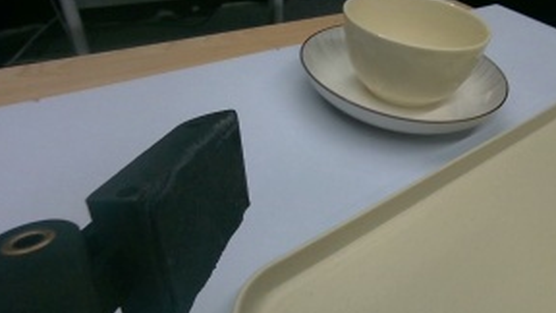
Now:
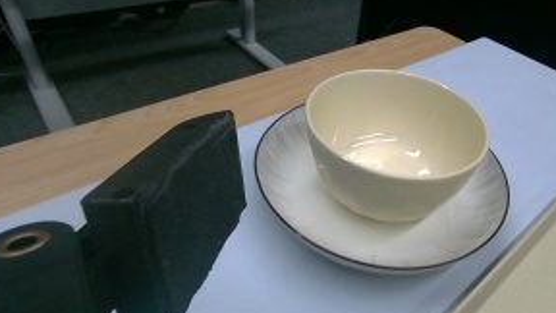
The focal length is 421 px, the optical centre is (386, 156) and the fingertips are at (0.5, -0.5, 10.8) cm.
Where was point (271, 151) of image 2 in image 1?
[312, 55]
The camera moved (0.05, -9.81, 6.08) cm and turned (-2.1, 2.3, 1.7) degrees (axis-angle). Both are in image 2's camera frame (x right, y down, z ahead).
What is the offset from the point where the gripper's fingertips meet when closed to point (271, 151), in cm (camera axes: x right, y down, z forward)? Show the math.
Match in image 1: (312, 55)
Lens distortion: small
Corrected for the turn = (312, 55) rotated by (2.1, -2.3, -1.7) degrees = (290, 40)
Shift in y = 40 − 151 = -111 px
Pixels from centre = 40 − 156 = -116 px
Depth = (focal length × move down − pixels from centre × move ahead) / shift = (421 × (-9.81) − (-116) × 6.08) / (-111) = (-4130.01 − (-705.28)) / (-111) = -3424.73 / (-111) = 30.9 cm
Right of the camera = (x − centre x) × depth / focal length = (271 − 386) × 30.9 / 421 = -8.4 cm
Down from the camera = (y − centre y) × depth / focal length = (151 − 156) × 30.9 / 421 = -0.4 cm
From the fingertips = (right, down, depth) − fingertips = (-8.4, -0.4, 30.9) − (0.5, -0.5, 10.8) = (-8.9, 0.1, 20.1) cm
Between the fingers? no
